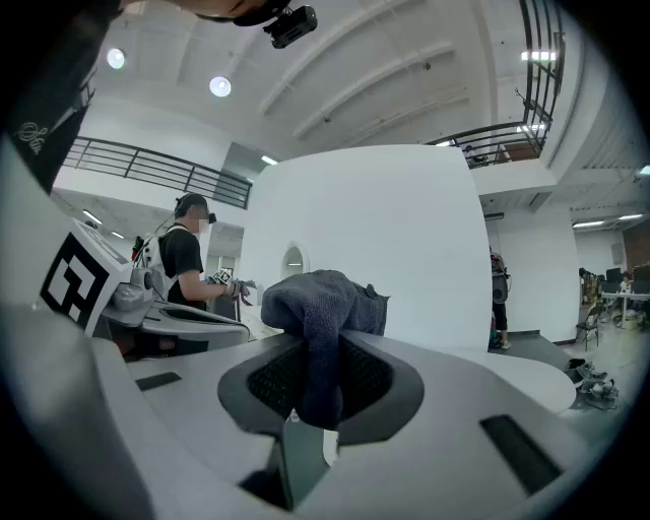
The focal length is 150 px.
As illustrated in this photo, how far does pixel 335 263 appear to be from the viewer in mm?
1370

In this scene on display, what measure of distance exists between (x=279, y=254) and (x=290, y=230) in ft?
1.252

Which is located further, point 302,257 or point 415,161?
point 302,257

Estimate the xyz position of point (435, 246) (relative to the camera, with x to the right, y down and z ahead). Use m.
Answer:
(0.677, -0.075, 0.827)

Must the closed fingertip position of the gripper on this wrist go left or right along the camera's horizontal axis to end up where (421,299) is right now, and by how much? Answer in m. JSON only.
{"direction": "right", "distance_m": 0.606}

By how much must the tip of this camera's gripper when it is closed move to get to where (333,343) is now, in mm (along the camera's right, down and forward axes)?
(13, 1, -16)

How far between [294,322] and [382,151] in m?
1.539

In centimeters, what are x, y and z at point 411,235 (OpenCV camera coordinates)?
(57.8, -15.5, 93.9)

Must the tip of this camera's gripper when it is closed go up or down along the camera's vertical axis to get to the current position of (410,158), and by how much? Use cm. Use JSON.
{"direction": "up", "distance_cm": 81.9}

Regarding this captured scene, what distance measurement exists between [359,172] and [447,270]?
1.109 m

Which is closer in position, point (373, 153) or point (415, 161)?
point (415, 161)

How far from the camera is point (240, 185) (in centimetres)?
361.4

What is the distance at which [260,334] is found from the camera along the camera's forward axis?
125.0 centimetres

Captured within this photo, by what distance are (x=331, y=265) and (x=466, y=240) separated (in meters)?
1.043

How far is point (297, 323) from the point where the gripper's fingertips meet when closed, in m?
0.017

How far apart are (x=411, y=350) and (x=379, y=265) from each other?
3.509 feet

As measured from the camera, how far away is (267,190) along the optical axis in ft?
9.305

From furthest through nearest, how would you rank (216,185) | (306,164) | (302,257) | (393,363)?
(216,185), (306,164), (302,257), (393,363)

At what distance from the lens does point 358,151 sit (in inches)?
53.11

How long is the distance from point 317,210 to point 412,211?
0.998 meters

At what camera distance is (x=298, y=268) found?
5.984ft

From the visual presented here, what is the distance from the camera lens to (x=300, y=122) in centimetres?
347.6

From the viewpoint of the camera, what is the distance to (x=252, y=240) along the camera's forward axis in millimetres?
2959

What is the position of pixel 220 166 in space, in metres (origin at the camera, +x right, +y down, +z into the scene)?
(-2.771, -2.470, 3.292)

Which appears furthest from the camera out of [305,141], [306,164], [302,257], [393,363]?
[305,141]

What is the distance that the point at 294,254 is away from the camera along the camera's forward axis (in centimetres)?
181.5

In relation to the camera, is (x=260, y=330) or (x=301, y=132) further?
(x=301, y=132)
